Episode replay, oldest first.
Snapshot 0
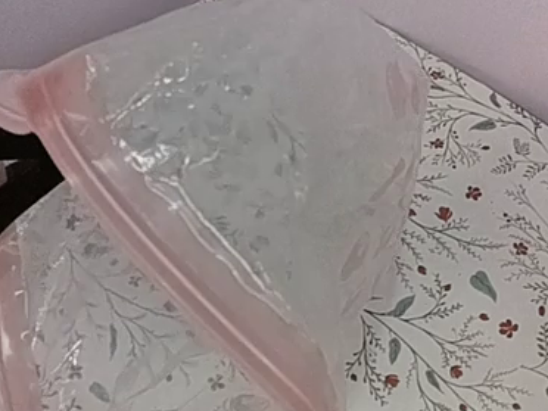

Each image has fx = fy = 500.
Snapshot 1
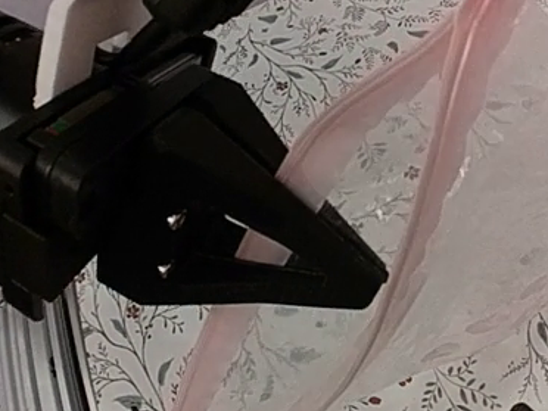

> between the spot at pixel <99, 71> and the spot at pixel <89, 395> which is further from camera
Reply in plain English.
The spot at pixel <89, 395> is further away.
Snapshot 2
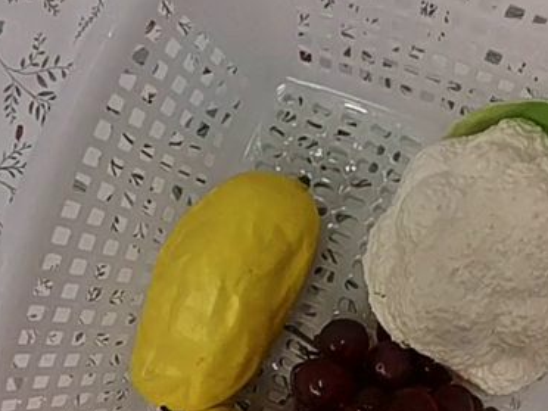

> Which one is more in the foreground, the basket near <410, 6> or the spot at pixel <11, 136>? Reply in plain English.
I'd say the basket near <410, 6>.
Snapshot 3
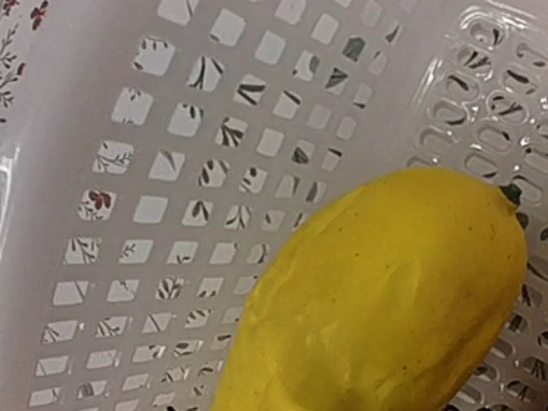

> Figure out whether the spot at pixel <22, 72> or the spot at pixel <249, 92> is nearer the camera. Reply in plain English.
Pretty sure it's the spot at pixel <249, 92>.
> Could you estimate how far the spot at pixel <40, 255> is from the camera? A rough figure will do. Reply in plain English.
90 mm, roughly.
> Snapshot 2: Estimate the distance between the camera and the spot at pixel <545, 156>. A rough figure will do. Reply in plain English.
That's 168 mm.
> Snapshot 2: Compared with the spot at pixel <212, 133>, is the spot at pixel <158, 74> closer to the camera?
yes
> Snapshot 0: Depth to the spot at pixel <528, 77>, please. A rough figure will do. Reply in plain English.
I'd estimate 497 mm.
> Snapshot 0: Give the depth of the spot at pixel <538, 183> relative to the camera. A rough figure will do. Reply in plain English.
Maybe 459 mm.
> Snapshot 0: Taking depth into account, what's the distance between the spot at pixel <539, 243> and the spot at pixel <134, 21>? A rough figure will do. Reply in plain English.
approx 653 mm
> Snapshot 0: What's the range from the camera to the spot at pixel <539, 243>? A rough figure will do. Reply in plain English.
The depth is 422 mm.
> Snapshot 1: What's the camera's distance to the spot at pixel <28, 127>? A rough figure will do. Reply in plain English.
It's about 110 mm away.
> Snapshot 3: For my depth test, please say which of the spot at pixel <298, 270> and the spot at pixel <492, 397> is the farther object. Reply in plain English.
The spot at pixel <492, 397> sits farther back.
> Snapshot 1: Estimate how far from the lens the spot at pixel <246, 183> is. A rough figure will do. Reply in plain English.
About 131 mm.
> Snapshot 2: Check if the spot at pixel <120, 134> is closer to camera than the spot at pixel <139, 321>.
yes
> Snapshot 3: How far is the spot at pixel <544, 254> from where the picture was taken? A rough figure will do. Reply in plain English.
Roughly 136 mm from the viewpoint.
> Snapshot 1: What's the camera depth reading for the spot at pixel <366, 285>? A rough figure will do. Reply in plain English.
The camera is 146 mm from the spot at pixel <366, 285>.
